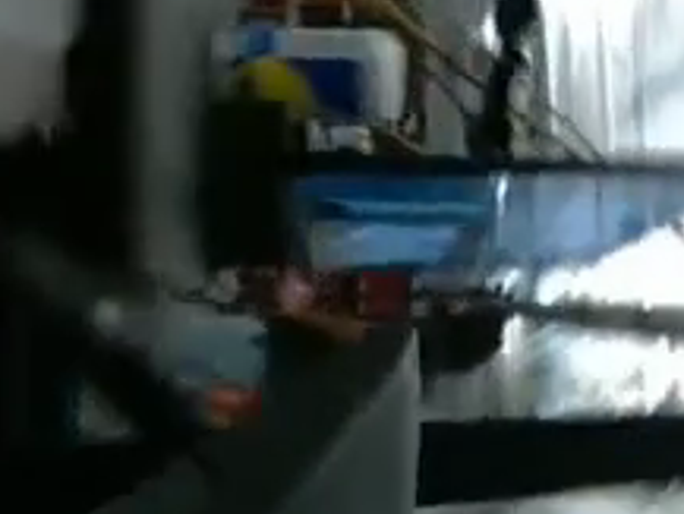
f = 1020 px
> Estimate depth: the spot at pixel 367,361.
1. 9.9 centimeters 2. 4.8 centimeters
1.
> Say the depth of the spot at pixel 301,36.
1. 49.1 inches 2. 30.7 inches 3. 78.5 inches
1.
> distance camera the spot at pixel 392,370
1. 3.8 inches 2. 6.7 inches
1.
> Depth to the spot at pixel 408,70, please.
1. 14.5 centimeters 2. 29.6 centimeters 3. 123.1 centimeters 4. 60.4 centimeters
3.
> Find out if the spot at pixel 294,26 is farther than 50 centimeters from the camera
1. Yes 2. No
1.
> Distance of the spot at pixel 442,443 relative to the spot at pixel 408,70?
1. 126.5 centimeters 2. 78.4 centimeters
2.
